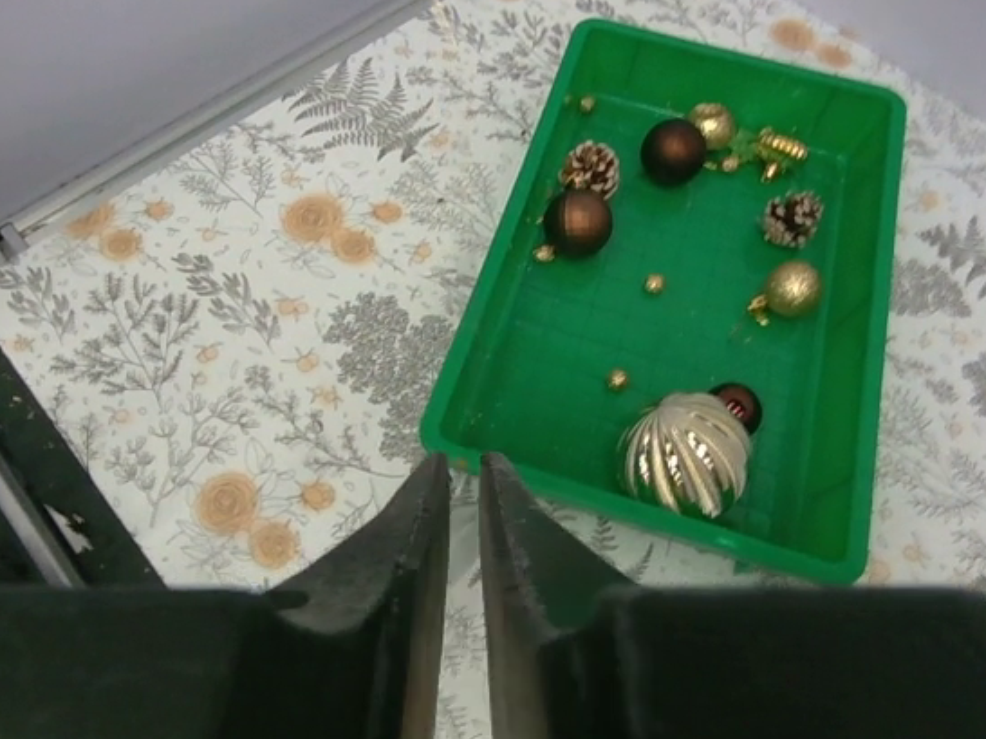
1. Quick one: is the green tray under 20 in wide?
Yep.
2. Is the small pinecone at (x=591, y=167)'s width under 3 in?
Yep.
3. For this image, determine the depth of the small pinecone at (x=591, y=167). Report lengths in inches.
19.7 in.
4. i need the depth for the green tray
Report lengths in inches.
18.5 in.
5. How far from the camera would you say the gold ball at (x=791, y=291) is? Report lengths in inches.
18.5 in.
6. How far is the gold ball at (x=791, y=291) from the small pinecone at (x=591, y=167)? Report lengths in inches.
6.3 in.
